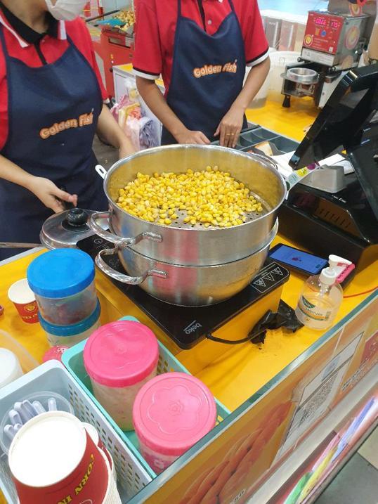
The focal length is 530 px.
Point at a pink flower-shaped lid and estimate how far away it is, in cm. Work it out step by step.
Position in the image: (173, 412)
Edges: (138, 438), (207, 388)
Apparent span = √((207 − 138)² + (438 − 388)²) = 85 px
True span ≈ 11.7 cm
Depth = focal length × true span ÷ apparent span = 530 × 11.7 ÷ 85 = 73.0 cm
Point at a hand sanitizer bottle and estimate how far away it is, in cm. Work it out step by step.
Position in the image: (321, 296)
Edges: (309, 327), (337, 256)
Apparent span = √((337 − 309)² + (327 − 256)²) = 76 px
True span ≈ 14.7 cm
Depth = focal length × true span ÷ apparent span = 530 × 14.7 ÷ 76 = 102.5 cm
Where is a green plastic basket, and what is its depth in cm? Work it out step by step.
Position in the image: (86, 385)
Edges: (62, 357), (218, 422)
Apparent span = √((218 − 62)² + (422 − 357)²) = 169 px
True span ≈ 26.8 cm
Depth = focal length × true span ÷ apparent span = 530 × 26.8 ÷ 169 = 84.0 cm
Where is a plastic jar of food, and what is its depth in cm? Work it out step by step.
Position in the image: (120, 365)
Edges: (114, 420), (126, 320)
Apparent span = √((126 − 114)² + (420 − 320)²) = 101 px
True span ≈ 15.1 cm
Depth = focal length × true span ÷ apparent span = 530 × 15.1 ÷ 101 = 79.2 cm
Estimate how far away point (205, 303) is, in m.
0.905
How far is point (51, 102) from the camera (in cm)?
130.5
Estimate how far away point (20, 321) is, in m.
1.063
